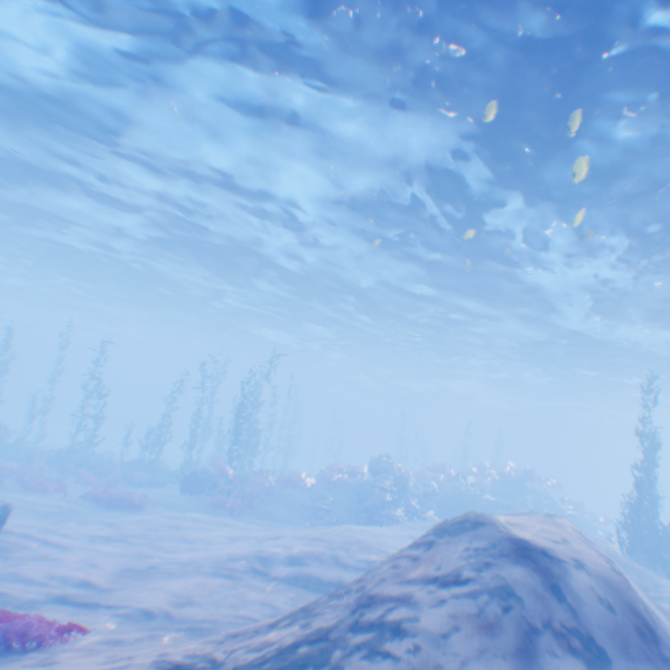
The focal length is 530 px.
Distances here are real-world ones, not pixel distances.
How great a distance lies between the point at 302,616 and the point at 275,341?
164 ft

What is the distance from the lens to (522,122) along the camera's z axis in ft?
43.4

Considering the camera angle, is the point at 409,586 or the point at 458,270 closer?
the point at 409,586

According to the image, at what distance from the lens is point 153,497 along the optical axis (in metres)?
24.3

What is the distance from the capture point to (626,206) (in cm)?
1578

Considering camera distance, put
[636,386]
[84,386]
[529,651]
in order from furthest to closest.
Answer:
1. [636,386]
2. [84,386]
3. [529,651]

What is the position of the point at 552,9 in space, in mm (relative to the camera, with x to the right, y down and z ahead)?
(4272, -6353, 9848)

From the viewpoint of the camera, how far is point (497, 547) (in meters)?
5.51

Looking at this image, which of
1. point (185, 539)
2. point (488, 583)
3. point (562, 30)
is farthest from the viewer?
point (185, 539)

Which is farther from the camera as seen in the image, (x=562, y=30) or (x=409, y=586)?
(x=562, y=30)

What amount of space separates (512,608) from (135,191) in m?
23.3

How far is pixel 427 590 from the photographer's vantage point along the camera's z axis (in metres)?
5.00

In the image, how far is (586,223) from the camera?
17352 mm

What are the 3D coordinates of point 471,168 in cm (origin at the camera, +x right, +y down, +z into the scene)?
(430, -513, 1589)

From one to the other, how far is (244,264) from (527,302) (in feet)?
52.1

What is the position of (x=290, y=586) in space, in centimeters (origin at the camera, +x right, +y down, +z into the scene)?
(-86, 536, 1137)

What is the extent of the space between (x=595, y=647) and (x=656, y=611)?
5.38 m

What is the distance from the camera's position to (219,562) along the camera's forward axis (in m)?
12.9

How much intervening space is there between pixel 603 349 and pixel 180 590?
30.2 metres

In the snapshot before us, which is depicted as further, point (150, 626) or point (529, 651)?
point (150, 626)

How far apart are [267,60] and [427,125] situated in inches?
174

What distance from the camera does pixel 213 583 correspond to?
445 inches

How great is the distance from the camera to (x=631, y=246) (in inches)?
716
